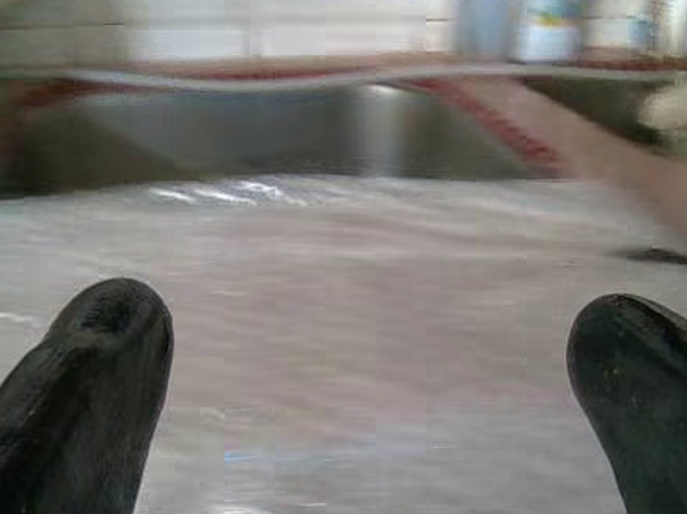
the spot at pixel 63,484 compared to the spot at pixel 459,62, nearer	the spot at pixel 63,484
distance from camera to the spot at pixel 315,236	30.6 cm
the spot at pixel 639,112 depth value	74.4 cm
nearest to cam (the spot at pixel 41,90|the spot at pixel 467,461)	the spot at pixel 467,461
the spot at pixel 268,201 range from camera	33.0 cm
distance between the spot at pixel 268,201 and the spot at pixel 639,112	58.1 cm
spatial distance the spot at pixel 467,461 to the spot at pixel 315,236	13.0 cm
